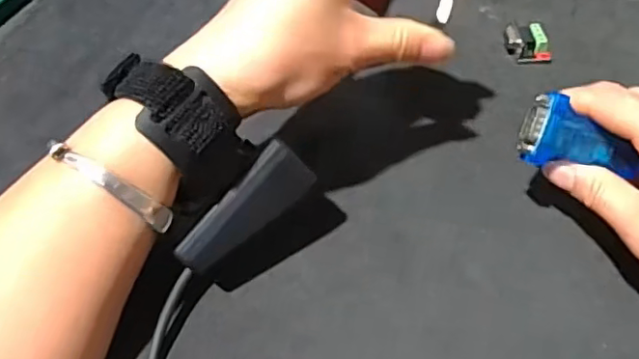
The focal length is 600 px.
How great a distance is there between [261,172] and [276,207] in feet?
0.06

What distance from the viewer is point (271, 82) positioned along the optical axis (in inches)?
9.67

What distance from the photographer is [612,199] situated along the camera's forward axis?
27.6 centimetres

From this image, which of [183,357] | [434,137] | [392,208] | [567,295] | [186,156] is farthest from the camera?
[434,137]

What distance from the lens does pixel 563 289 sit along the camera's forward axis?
0.30 meters

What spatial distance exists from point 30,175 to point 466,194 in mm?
224

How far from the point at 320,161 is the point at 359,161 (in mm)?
23

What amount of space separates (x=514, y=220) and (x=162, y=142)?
0.20 meters

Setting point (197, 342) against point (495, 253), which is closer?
point (197, 342)

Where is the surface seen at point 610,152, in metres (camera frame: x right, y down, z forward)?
(0.144, -0.013, 0.296)

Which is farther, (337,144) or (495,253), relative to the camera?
(337,144)

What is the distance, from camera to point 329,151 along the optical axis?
349mm

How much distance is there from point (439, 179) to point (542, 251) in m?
0.07

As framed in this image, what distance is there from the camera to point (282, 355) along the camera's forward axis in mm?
268

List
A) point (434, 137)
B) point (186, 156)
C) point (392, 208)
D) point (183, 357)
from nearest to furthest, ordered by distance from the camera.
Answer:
1. point (186, 156)
2. point (183, 357)
3. point (392, 208)
4. point (434, 137)

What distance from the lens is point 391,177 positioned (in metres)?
0.34

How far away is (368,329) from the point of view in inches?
11.01

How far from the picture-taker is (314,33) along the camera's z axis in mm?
250

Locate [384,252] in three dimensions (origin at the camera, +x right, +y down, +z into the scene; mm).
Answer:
(33, 37, 306)

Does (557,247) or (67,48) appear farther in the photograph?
(67,48)

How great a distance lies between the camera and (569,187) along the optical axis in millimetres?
298

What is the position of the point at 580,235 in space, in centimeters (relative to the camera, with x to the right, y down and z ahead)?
(14.0, 3.0, 32.2)
